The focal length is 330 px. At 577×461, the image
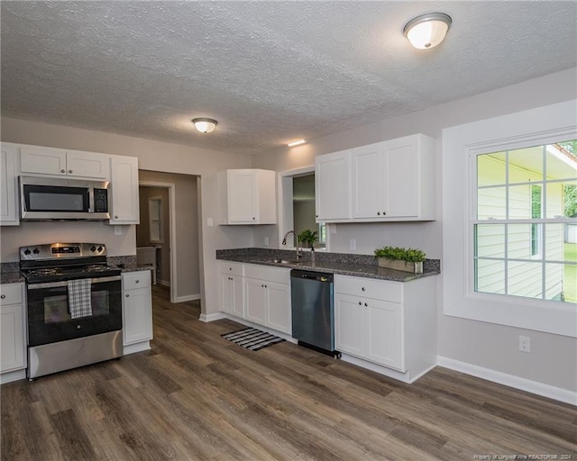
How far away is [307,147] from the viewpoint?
439 centimetres

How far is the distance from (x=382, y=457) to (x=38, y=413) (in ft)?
7.88

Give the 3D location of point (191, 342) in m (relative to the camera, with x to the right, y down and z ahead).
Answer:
(-1.12, 1.30, 3.86)

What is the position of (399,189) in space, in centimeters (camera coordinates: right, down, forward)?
(102, -38, 305)

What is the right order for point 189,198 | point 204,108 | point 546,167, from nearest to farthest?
point 546,167 → point 204,108 → point 189,198

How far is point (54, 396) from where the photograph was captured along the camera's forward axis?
2.65 meters

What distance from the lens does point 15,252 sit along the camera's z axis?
3.28 meters

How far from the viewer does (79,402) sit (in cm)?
255

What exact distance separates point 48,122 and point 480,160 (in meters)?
4.23

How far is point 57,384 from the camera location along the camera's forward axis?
9.39ft

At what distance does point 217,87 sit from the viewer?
265 cm

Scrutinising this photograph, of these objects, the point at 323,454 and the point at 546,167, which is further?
the point at 546,167

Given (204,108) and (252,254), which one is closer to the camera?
(204,108)

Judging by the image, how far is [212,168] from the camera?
4.83 metres

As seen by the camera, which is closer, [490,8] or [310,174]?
[490,8]

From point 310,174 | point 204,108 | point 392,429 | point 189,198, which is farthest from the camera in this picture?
point 189,198

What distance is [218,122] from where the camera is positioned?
11.6ft

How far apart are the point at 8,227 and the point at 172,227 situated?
2709mm

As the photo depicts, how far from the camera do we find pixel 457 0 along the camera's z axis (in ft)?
5.44

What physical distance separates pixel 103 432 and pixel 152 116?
107 inches

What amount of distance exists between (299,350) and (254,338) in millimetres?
673

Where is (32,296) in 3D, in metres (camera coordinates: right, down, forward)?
(-2.23, 0.58, 2.89)

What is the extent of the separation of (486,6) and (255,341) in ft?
11.6
